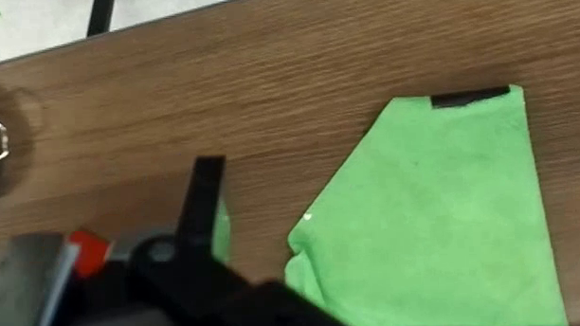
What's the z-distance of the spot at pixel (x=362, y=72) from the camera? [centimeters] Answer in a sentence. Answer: The spot at pixel (x=362, y=72) appears at a camera distance of 45.4 centimeters.
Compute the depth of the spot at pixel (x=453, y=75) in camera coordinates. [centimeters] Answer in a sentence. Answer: The distance from the camera to the spot at pixel (x=453, y=75) is 44.5 centimeters.
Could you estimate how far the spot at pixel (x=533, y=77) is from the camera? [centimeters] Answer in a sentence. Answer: Measured from the camera, the spot at pixel (x=533, y=77) is 43.6 centimeters away.
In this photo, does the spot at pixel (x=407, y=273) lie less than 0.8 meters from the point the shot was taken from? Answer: yep
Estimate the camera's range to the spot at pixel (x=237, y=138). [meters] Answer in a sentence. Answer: From the lens, the spot at pixel (x=237, y=138) is about 0.488 meters away.
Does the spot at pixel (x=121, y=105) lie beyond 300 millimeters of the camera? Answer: yep
